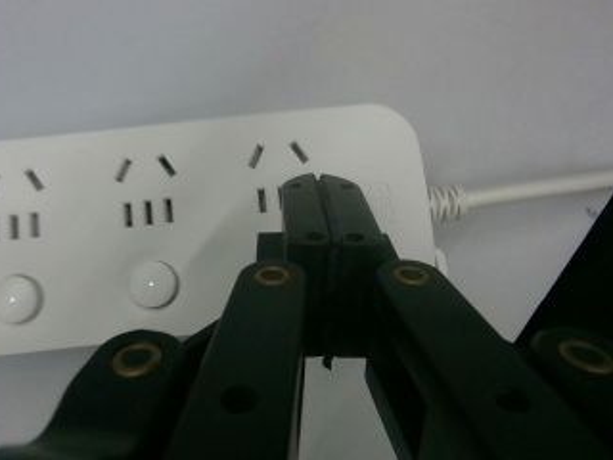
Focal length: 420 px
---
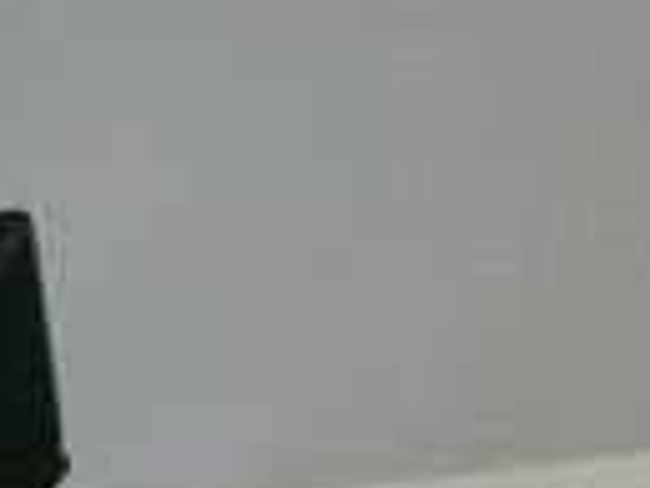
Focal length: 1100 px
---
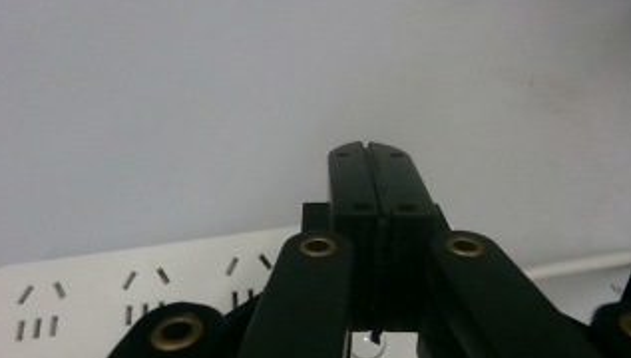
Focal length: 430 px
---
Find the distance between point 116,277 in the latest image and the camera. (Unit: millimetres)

From the lens, point 116,277 in the latest image is about 180 millimetres away.

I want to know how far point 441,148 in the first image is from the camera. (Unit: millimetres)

The depth of point 441,148 in the first image is 169 millimetres.

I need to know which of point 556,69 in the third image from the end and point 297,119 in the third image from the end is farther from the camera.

Depth comparison of point 556,69 in the third image from the end and point 297,119 in the third image from the end: the farther is point 556,69 in the third image from the end.

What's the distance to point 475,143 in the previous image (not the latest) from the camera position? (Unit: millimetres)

The range from the camera to point 475,143 in the previous image (not the latest) is 364 millimetres.

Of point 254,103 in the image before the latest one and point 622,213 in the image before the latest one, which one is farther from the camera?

Of point 622,213 in the image before the latest one and point 254,103 in the image before the latest one, the more distant from the viewpoint is point 254,103 in the image before the latest one.

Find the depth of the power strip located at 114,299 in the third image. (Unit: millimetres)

The distance from the camera to the power strip located at 114,299 in the third image is 176 millimetres.

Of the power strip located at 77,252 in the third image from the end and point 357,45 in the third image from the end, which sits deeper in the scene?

Out of the power strip located at 77,252 in the third image from the end and point 357,45 in the third image from the end, the one further from the camera is point 357,45 in the third image from the end.

